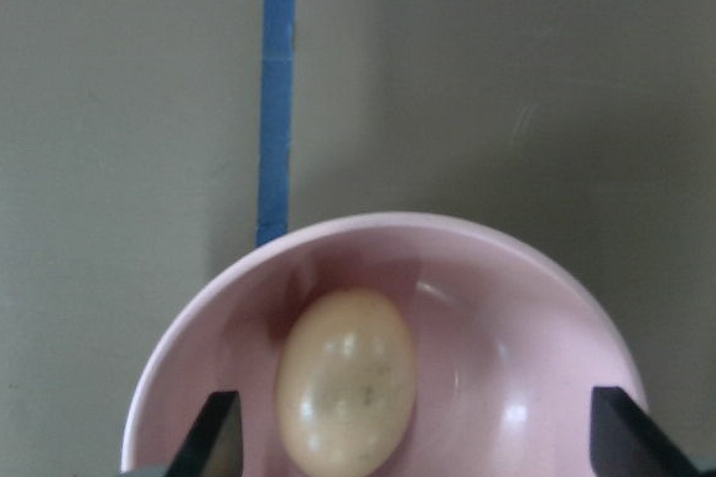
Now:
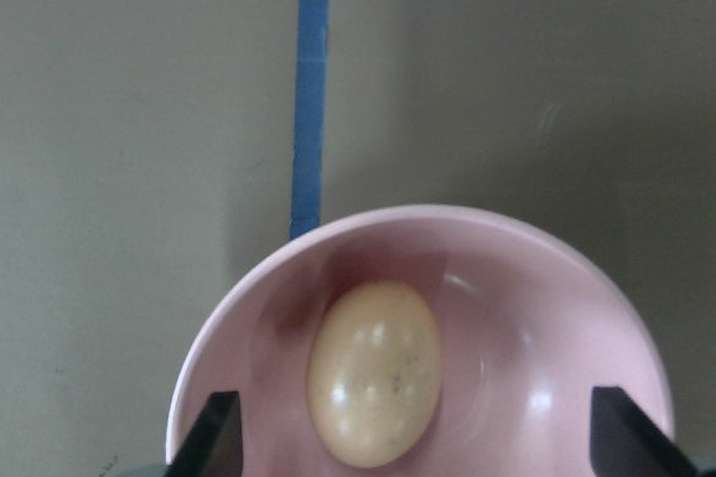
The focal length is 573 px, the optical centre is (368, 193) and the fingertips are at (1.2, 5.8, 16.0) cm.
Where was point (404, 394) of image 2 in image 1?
[376, 407]
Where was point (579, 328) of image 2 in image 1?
[555, 339]
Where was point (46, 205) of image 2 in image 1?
out of view
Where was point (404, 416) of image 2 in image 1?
[377, 430]
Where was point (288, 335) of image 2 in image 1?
[255, 344]
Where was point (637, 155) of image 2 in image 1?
[612, 158]
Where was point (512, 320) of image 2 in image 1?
[487, 329]
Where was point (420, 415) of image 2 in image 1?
[394, 428]
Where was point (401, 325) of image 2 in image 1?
[373, 335]
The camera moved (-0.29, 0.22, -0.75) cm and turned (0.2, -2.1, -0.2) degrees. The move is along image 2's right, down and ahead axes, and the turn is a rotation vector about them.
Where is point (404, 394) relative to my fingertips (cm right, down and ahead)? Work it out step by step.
Match in image 1: (376, 407)
Lens distortion: small
Corrected for the turn = (376, 407) rotated by (-0.2, 2.1, 0.2) degrees = (396, 410)
Disparity in y = 410 - 394 = 16 px
Pixels from centre = 410 - 193 = 217 px
Depth = (focal length · move down - pixels from centre · move ahead) / disparity = (573 · 0.22 - 217 · (-0.75)) / 16 = (126.06 - (-162.75)) / 16 = 288.81 / 16 = 18.1 cm
Right of the camera = (x - centre x) · depth / focal length = (404 - 368) · 18.1 / 573 = 1.1 cm
Down from the camera = (y - centre y) · depth / focal length = (394 - 193) · 18.1 / 573 = 6.3 cm
From the fingertips = (right, down, depth) - fingertips = (1.1, 6.3, 18.1) - (1.2, 5.8, 16.0) = (-0.1, 0.5, 2.1) cm
Between the fingers? no
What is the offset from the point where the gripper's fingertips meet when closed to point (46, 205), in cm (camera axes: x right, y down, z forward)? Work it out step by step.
Match in image 1: out of view, so can't triangulate
Depth ≈ 19.5 cm
Right of the camera = (x - centre x) · depth / focal length = (46 - 368) · 19.5 / 573 = -11.0 cm
Down from the camera = (y - centre y) · depth / focal length = (205 - 193) · 19.5 / 573 = 0.4 cm
From the fingertips = (right, down, depth) - fingertips = (-11.0, 0.4, 19.5) - (1.2, 5.8, 16.0) = (-12.2, -5.4, 3.5) cm
Between the fingers? no
